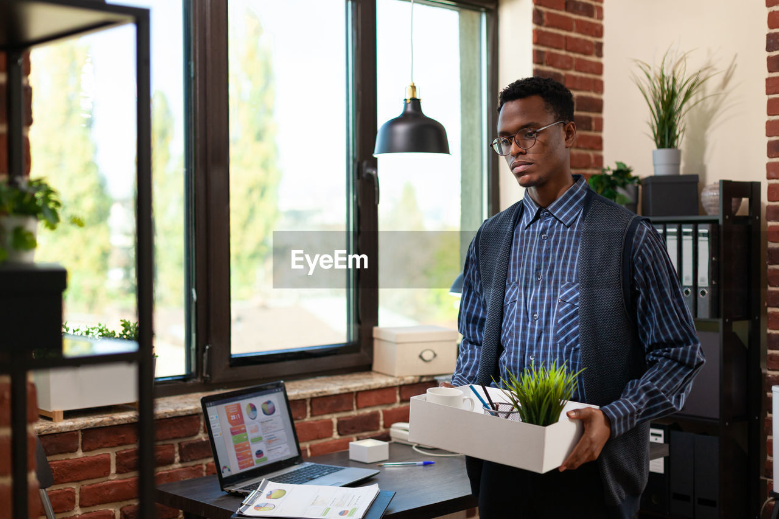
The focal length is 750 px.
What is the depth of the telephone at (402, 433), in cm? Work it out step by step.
Opposite edges: (389, 433), (409, 433)
True size parallel to the image plane: about 6.6 cm
Size in the image = 409 - 389 = 20 px
Distance = focal length * true size / size in the image = 750 * 6.6 / 20 = 247.5 cm
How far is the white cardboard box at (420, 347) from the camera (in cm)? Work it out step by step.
Opposite edges: (373, 350), (456, 350)
True size parallel to the image plane: about 31.6 cm
Size in the image = 456 - 373 = 83 px
Distance = focal length * true size / size in the image = 750 * 31.6 / 83 = 285.5 cm
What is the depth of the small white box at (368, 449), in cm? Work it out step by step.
Opposite edges: (348, 451), (389, 451)
True size parallel to the image plane: about 12.4 cm
Size in the image = 389 - 348 = 41 px
Distance = focal length * true size / size in the image = 750 * 12.4 / 41 = 226.8 cm
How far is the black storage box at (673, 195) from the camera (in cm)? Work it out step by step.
Opposite edges: (641, 195), (699, 195)
True size parallel to the image plane: about 23.0 cm
Size in the image = 699 - 641 = 58 px
Distance = focal length * true size / size in the image = 750 * 23.0 / 58 = 297.4 cm
